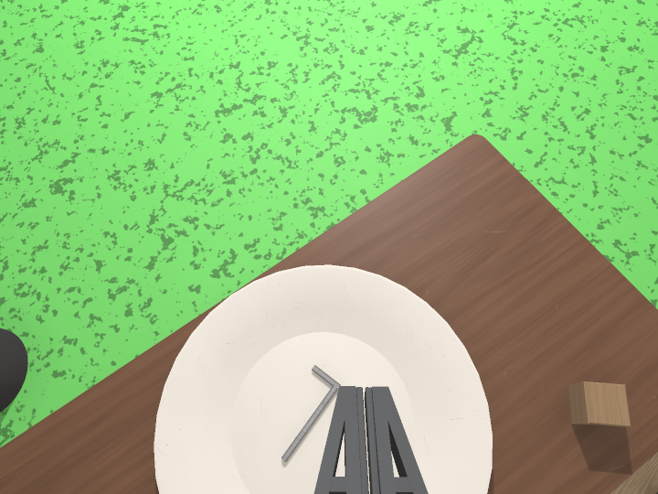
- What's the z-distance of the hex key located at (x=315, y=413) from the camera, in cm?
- Close to 37.9 cm.
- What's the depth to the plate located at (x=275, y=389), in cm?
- The camera is 39.3 cm from the plate located at (x=275, y=389).
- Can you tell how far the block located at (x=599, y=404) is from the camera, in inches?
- Its depth is about 13.7 in.
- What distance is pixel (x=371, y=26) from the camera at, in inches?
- Roughly 21.2 in from the viewpoint.
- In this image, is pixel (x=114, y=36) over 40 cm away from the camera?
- Yep
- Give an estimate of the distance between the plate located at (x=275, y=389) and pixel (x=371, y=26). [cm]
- The distance is about 42.0 cm.
